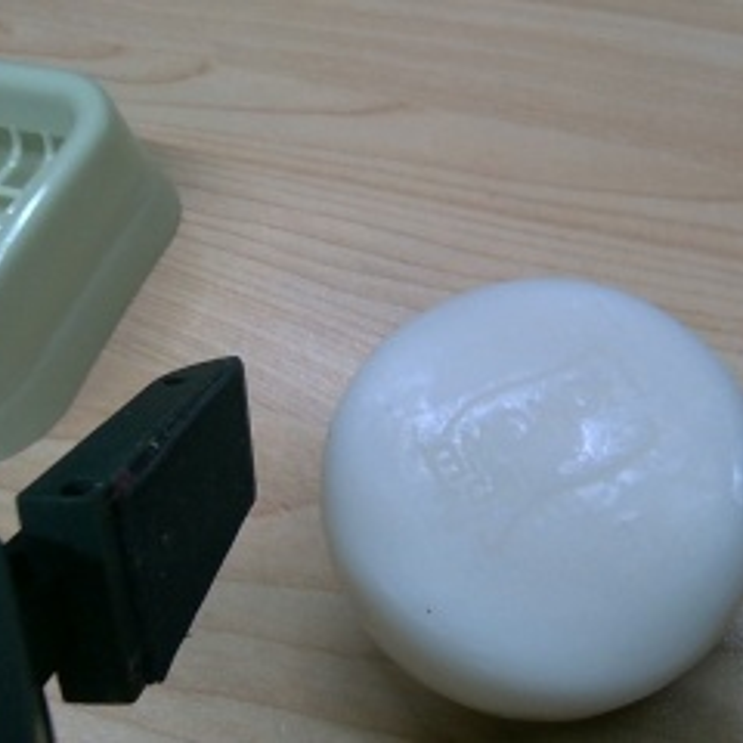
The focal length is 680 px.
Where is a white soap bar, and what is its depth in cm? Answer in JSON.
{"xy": [546, 472], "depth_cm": 9.3}
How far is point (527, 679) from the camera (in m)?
0.085
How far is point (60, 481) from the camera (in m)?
0.064
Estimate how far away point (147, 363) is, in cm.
15.1
